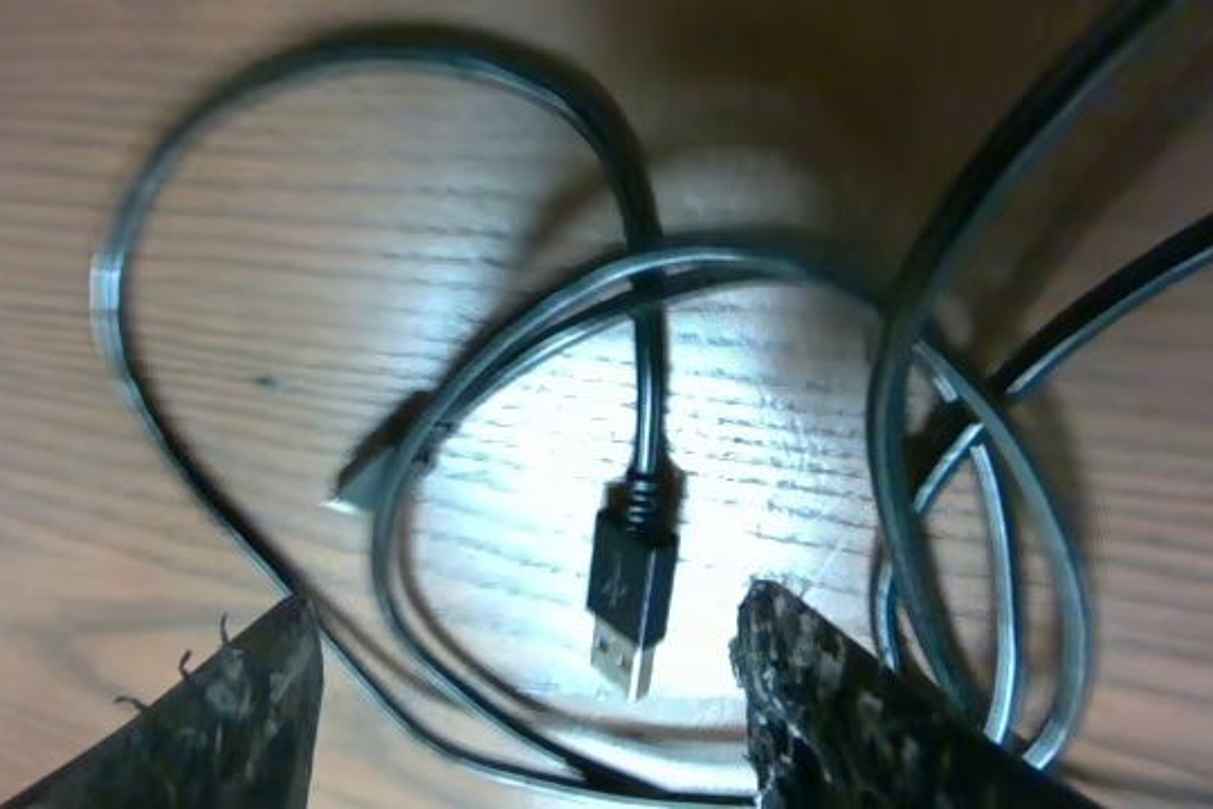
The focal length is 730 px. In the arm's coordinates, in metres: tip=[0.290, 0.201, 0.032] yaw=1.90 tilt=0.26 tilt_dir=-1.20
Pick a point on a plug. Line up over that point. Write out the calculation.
Plug: at (636, 549)
Going straight down, the gripper lands at: (577, 490)
Error right in the picture ≈ 0.013 m
Error up in the picture ≈ -0.006 m
Picture right, in the arm's axes = (cos(yaw), sin(yaw)) = (cos(1.90), sin(1.90)) = (-0.323, 0.946)
Picture up, in the arm's axes = (-sin(yaw), cos(yaw)) = (-0.946, -0.323)
Move = error right × picture right + error up × picture up = 0.013 × (-0.323, 0.946) + (-0.006) × (-0.946, -0.323) = (0.001, 0.014) m
Target = tip + move = (0.290, 0.201) + (0.001, 0.014) = (0.291, 0.215) m
Length of the move = √(0.001² + 0.014²) = 0.014 m
Already lined up (within 0.02 m)? 0.014 < 0.02, so yes
